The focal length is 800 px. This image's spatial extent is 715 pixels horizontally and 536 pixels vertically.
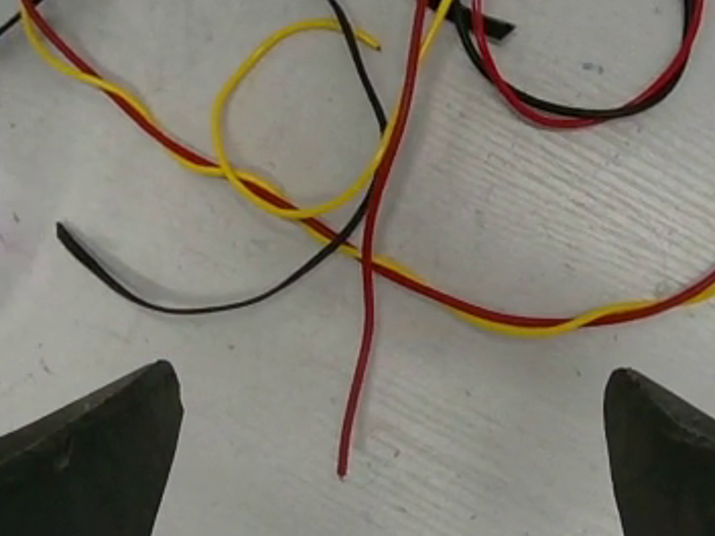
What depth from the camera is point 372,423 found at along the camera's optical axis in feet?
0.920

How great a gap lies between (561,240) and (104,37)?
180 millimetres

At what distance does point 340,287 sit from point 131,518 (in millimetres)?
161

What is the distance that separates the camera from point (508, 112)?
0.267 m

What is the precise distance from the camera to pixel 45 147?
306mm

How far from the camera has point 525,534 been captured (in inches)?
10.58

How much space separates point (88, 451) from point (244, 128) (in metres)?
0.193

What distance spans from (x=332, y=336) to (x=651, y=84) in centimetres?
13.8

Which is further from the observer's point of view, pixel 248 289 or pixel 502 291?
pixel 248 289

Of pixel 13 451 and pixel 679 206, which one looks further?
pixel 679 206

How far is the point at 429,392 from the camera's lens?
275 mm

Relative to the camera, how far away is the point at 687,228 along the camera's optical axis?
0.255 meters

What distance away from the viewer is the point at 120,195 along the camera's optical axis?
0.299m

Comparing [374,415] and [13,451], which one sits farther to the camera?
[374,415]

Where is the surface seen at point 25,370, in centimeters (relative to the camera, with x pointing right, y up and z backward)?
(-12.5, -3.9, -31.0)

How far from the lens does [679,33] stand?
0.254 metres

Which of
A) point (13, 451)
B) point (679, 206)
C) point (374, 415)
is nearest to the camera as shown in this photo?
point (13, 451)

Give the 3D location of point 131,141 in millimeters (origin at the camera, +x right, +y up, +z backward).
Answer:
(-82, 46, -298)

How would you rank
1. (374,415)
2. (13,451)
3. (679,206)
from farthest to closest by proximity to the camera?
(374,415)
(679,206)
(13,451)

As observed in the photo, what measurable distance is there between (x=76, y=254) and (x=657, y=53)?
0.217 m

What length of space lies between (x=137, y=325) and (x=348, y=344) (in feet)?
0.262

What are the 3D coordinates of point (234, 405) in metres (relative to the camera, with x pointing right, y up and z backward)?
(-0.044, -0.050, -0.292)

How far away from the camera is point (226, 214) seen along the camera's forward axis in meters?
0.290
